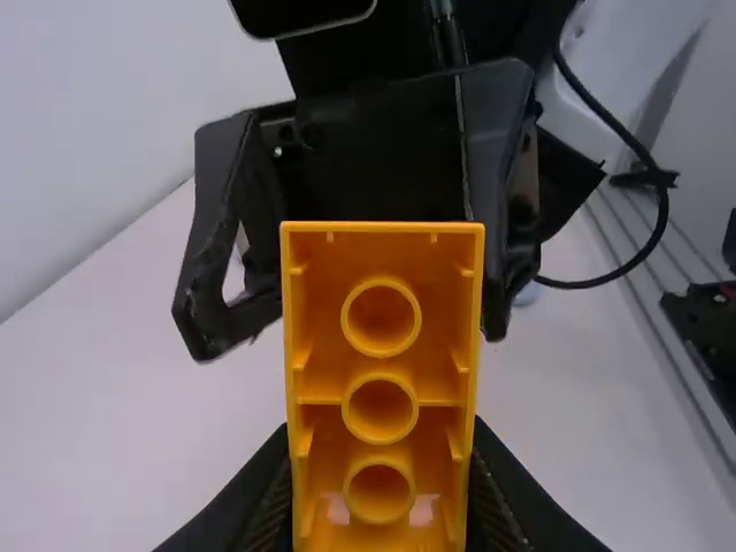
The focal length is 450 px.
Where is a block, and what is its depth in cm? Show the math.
Position in the image: (382, 296)
Endpoints: (286, 386), (476, 386)
Size in the image = 476 - 286 = 190 px
True size ≈ 3.3 cm
Depth = focal length * true size / size in the image = 450 * 3.3 / 190 = 7.8 cm
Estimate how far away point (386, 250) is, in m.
0.079
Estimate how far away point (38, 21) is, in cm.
47.8
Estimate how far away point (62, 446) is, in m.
0.343
